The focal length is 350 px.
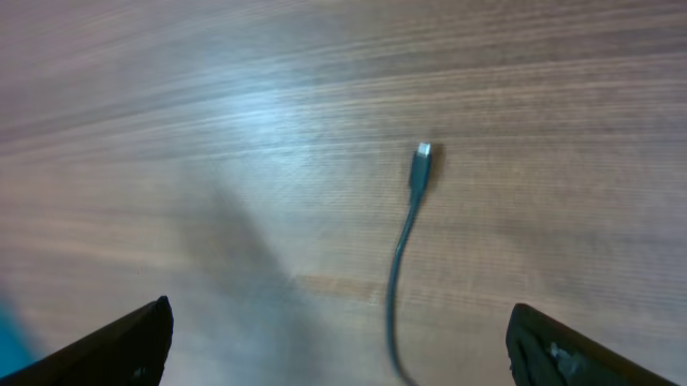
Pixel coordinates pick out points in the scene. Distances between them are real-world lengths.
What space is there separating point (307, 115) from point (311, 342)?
178mm

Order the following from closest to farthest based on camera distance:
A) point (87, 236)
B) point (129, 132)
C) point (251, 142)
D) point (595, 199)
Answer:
point (595, 199), point (251, 142), point (129, 132), point (87, 236)

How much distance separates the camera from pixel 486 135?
215 millimetres

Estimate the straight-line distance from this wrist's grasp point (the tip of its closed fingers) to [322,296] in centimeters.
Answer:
18.0

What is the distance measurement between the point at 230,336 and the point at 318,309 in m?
0.095

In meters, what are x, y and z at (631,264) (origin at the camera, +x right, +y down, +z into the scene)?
(0.165, 0.041, 0.195)

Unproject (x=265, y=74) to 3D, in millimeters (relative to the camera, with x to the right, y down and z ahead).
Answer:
(-57, -90, 267)

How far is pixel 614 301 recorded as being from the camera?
199 millimetres

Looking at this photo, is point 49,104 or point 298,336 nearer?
point 298,336

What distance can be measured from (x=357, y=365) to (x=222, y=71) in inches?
10.02

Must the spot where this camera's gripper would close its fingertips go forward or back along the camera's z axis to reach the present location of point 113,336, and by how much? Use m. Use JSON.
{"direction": "back", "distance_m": 0.024}

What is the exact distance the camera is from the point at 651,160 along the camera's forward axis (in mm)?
187

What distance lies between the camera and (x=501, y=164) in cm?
21.4

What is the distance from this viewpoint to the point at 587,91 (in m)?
0.194

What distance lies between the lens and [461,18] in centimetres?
21.4

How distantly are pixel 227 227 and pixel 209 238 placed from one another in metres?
0.022

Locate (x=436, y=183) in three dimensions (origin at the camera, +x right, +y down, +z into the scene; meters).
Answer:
(0.063, -0.005, 0.229)

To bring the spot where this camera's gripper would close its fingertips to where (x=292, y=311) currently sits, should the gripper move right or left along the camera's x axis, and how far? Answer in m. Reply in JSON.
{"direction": "left", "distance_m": 0.038}

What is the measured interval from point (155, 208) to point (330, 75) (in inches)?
8.15

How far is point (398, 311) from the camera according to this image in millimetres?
247

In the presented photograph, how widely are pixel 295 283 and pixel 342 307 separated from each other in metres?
0.042

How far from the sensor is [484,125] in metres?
0.215

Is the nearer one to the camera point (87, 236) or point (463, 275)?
point (463, 275)

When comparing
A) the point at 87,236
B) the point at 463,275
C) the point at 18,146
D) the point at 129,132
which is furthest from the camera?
the point at 18,146

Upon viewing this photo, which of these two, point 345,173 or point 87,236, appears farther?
point 87,236

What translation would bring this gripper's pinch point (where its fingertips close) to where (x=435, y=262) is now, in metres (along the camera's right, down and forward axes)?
(0.064, 0.013, 0.140)

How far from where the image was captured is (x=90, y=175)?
1.155ft
